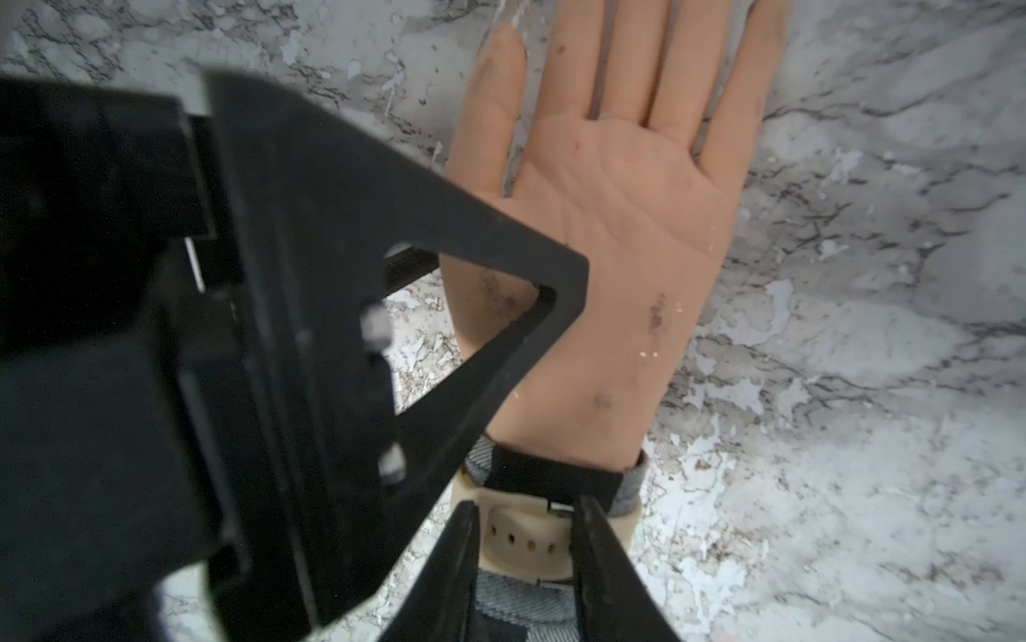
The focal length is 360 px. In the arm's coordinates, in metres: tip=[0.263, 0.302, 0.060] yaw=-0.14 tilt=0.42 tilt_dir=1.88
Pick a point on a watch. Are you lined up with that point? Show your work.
Watch: at (516, 559)
Where the gripper would land: (542, 437)
Gap right in the image ≈ -0.001 m
Gap up in the image ≈ -0.009 m
Image right, in the arm's axes = (cos(yaw), sin(yaw)) = (cos(-0.14), sin(-0.14)) = (0.990, -0.140)
Image up, in the arm's axes = (-sin(yaw), cos(yaw)) = (0.140, 0.990)
Move = gap right × image right + gap up × image up = -0.001 × (0.990, -0.140) + (-0.009) × (0.140, 0.990) = (-0.002, -0.009) m
New position = tip + move = (0.263, 0.302) + (-0.002, -0.009) = (0.261, 0.293) m
Length of the move = √((-0.002)² + (-0.009)²) = 0.009 m
Lined up (within 0.02 m)? 0.009 < 0.02, so yes
